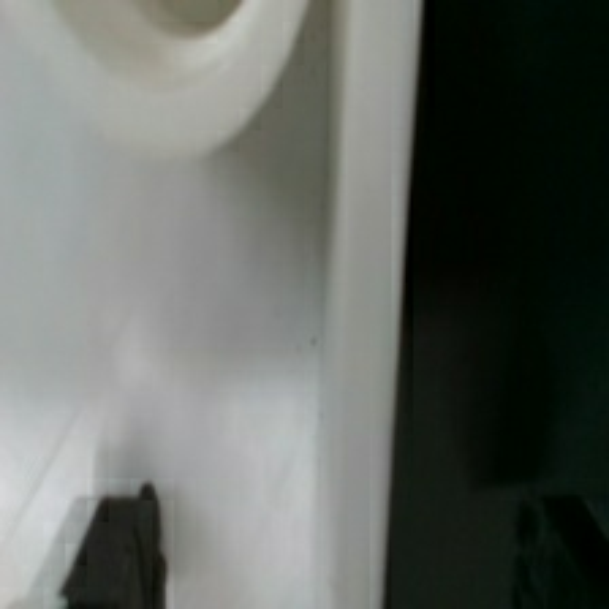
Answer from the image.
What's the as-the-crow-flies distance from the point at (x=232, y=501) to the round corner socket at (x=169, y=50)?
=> ~2.0 in
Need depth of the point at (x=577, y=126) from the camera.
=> ~3.0 in
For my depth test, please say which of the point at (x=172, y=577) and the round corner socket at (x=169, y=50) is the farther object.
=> The point at (x=172, y=577)
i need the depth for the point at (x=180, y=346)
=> ~3.2 in
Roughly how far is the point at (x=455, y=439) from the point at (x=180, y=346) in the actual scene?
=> ~2.2 in
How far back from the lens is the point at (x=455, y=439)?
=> ~3.5 in
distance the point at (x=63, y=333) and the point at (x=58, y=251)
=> ~0.4 in
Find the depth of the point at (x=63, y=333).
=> ~3.2 in
